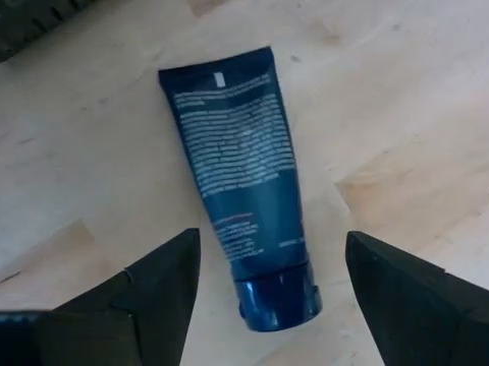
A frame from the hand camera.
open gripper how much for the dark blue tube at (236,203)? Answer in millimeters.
35 millimeters
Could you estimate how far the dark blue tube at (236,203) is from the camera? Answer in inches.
4.5 inches
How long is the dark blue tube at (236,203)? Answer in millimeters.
101 millimeters
